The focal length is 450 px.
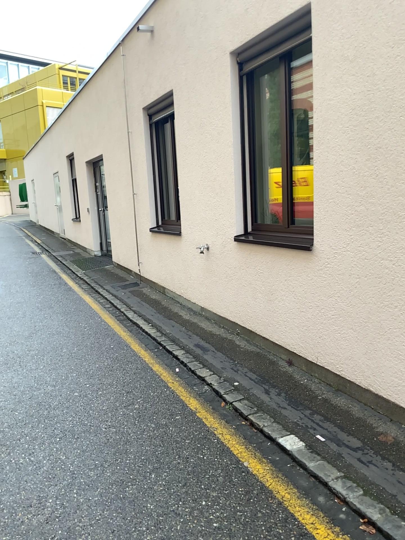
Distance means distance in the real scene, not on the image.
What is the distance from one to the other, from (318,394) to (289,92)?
2.40 meters

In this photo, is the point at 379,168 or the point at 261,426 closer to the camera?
the point at 379,168

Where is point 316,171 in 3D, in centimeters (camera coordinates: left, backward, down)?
(-82, -322, -67)

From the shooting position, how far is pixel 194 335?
4.67m

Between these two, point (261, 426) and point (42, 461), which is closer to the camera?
point (42, 461)

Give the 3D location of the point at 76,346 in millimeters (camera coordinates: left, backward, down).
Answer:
(1268, -4523, 826)

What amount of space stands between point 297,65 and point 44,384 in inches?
128

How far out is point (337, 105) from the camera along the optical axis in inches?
118

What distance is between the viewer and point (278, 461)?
8.39 ft

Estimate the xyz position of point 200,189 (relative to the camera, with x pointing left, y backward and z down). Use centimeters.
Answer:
(1, -498, -82)

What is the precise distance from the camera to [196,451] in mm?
2693

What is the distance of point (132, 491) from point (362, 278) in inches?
74.9

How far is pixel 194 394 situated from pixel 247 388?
41 cm

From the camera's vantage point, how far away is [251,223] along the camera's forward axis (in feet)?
14.2

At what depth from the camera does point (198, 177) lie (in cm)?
497

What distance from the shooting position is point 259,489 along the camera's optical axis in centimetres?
235

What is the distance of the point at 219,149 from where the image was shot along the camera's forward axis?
4.53 metres

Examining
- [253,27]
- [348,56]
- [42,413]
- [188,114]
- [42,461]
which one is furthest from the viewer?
[188,114]

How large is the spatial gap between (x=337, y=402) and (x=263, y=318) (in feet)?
3.88

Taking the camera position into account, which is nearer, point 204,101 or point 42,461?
point 42,461

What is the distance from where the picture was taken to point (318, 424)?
2887mm

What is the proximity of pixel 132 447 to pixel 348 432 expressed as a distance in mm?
1327

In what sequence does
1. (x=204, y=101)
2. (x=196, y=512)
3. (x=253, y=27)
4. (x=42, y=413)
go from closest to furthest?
(x=196, y=512) → (x=42, y=413) → (x=253, y=27) → (x=204, y=101)
